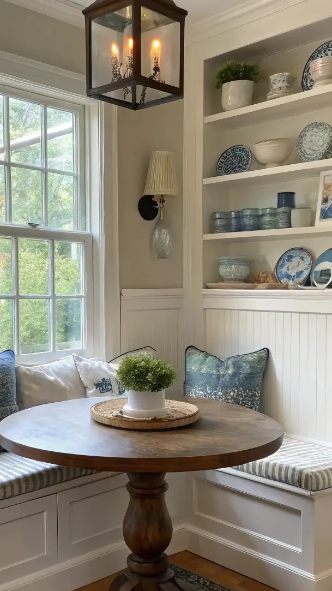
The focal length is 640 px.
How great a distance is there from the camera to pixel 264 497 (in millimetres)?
2732

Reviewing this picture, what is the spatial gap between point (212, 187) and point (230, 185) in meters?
0.12

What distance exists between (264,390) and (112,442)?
4.88 ft

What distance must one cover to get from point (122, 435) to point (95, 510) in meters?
0.80

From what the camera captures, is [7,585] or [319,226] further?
[319,226]

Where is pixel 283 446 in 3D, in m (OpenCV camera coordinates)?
(0.55, 0.70, 2.93)

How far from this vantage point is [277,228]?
10.7ft

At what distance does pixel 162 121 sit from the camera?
361cm

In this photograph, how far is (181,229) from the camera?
3659 mm

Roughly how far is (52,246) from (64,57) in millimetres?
923

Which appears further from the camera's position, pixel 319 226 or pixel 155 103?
pixel 319 226

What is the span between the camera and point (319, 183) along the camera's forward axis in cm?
325

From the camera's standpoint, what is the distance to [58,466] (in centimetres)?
251

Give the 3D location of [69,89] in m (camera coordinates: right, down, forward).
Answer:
(-0.48, -1.00, 3.24)

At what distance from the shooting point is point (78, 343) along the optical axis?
3319 millimetres

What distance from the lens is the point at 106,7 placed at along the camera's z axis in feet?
6.31

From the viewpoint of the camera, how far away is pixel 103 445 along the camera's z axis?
191 centimetres

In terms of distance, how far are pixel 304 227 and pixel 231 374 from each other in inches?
31.1

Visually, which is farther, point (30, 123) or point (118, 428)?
point (30, 123)

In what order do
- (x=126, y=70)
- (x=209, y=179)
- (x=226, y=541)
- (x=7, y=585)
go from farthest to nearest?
(x=209, y=179), (x=226, y=541), (x=7, y=585), (x=126, y=70)

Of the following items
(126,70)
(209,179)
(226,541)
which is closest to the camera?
(126,70)

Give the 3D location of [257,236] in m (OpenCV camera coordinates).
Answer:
(0.47, -0.30, 3.33)

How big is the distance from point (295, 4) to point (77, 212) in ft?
4.62
